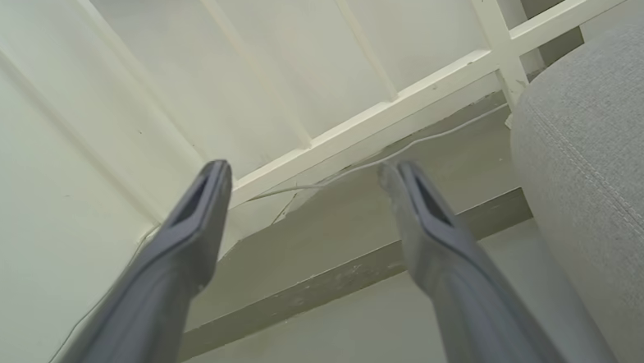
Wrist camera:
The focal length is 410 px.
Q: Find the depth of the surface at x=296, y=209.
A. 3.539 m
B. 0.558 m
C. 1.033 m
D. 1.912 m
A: C.
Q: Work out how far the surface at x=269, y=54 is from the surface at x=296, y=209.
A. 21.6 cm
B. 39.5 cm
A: B.
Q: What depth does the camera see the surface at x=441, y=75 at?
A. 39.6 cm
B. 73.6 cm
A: B.
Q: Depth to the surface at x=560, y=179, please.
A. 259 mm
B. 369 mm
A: B.
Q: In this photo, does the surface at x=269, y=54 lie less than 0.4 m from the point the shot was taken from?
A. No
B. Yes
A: A.
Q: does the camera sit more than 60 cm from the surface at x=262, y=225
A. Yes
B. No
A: A.
